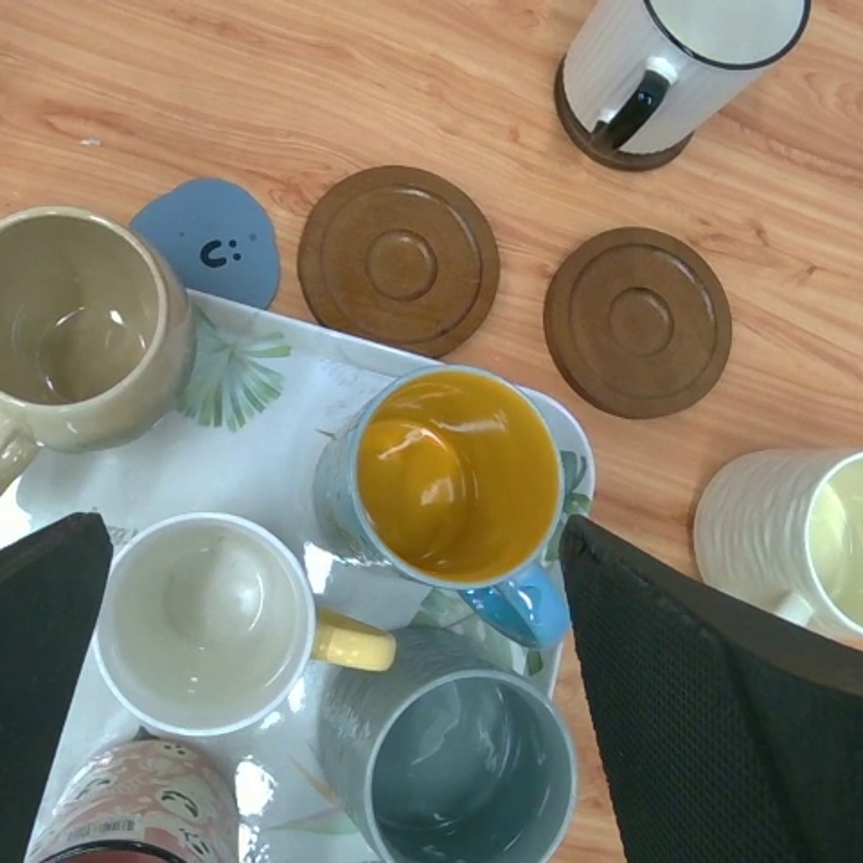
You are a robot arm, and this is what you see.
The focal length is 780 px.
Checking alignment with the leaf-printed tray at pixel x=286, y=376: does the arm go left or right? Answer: left
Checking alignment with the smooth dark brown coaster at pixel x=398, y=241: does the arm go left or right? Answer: right
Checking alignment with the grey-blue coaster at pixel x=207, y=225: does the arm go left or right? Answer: left
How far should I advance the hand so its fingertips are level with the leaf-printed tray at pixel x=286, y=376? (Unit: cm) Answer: 20.1 cm
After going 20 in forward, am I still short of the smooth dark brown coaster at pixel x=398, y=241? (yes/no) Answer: no
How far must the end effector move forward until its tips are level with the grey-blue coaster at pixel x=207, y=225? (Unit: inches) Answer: 10.5 in
